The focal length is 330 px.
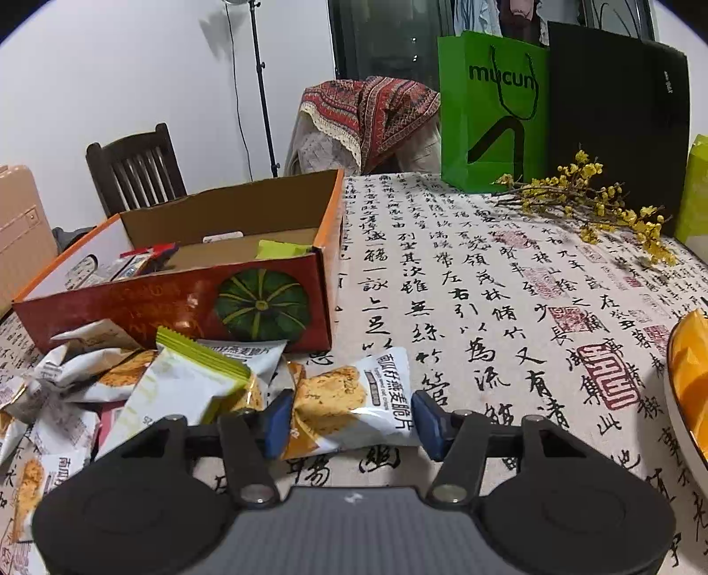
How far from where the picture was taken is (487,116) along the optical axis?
0.40 meters

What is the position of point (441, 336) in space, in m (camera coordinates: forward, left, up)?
(0.214, -0.057, -0.011)

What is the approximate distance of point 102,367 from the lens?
15.8 centimetres

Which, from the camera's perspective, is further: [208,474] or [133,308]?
[133,308]

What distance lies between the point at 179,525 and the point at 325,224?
0.18m

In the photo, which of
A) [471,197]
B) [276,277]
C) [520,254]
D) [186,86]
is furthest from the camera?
[186,86]

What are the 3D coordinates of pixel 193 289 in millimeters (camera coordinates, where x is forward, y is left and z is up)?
(178, 96, 18)

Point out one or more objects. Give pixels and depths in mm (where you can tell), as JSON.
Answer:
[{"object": "yellow flower sprig", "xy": [598, 199]}, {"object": "black bag", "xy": [620, 111]}, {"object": "bowl", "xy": [677, 425]}, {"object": "green paper bag", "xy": [491, 111], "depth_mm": 393}, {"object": "oat crisp packet", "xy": [350, 398], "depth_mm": 129}, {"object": "box", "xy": [177, 301], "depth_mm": 183}]

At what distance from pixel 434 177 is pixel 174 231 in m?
0.45

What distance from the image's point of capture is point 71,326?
7.80 inches

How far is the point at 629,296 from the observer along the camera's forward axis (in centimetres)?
23.0

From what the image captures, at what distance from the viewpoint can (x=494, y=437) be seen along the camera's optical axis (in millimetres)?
84

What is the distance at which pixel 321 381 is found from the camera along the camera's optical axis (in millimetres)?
137

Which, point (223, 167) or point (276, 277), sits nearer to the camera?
point (276, 277)

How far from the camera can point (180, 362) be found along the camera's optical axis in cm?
14.7

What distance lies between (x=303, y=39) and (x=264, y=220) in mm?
1641

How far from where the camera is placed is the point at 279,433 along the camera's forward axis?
0.334 feet

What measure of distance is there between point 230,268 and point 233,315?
33mm
